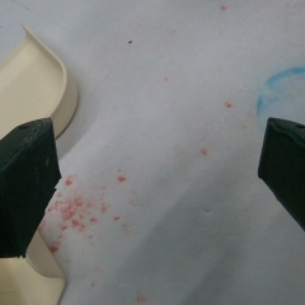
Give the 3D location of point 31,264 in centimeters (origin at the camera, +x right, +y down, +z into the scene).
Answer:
(-5.9, 5.5, 13.2)

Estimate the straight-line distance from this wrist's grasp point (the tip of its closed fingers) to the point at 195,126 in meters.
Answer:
0.047

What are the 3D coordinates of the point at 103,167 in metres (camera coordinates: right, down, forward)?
(-0.028, 0.008, 0.155)

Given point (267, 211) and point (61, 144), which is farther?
point (61, 144)

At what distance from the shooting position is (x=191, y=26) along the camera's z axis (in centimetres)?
17.8

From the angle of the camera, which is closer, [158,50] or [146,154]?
[146,154]

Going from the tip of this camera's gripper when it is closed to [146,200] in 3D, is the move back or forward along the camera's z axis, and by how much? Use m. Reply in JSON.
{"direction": "forward", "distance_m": 0.033}

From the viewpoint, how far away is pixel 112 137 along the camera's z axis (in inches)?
6.35

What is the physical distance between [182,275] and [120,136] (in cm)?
8.1

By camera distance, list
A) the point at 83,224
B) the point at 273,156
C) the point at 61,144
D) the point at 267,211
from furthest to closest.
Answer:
the point at 61,144 → the point at 83,224 → the point at 267,211 → the point at 273,156

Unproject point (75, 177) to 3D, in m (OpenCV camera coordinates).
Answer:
(-0.044, 0.014, 0.158)

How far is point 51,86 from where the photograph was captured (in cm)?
19.0

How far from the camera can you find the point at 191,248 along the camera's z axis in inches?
4.95

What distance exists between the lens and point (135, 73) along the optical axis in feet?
0.577

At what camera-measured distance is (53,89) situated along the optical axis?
18.8 cm

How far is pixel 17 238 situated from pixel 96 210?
73 mm

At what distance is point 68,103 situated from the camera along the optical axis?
16.6 centimetres

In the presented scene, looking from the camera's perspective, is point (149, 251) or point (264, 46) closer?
point (149, 251)

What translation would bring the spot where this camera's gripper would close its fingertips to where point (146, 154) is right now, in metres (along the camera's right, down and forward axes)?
(-0.005, 0.006, 0.043)

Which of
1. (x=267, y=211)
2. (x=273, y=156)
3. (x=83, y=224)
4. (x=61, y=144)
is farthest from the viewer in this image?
(x=61, y=144)

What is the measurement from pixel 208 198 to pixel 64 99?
0.326 ft

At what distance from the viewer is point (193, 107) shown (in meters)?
0.154

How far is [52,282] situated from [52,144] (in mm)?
76

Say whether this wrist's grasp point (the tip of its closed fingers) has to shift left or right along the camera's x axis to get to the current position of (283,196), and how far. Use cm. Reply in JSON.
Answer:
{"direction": "right", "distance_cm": 4.1}

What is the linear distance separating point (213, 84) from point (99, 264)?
4.46 inches

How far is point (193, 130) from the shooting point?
0.148 m
